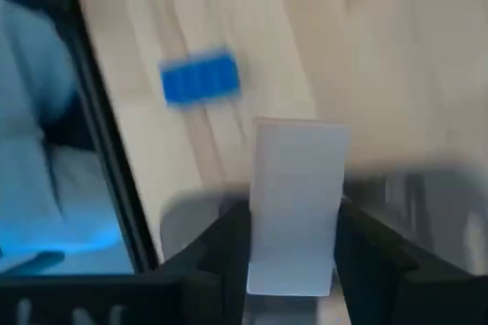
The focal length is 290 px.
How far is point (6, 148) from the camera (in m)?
0.36
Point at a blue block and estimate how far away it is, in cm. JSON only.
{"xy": [199, 78], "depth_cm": 25.0}
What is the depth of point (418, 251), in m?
0.07
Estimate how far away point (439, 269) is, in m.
0.06
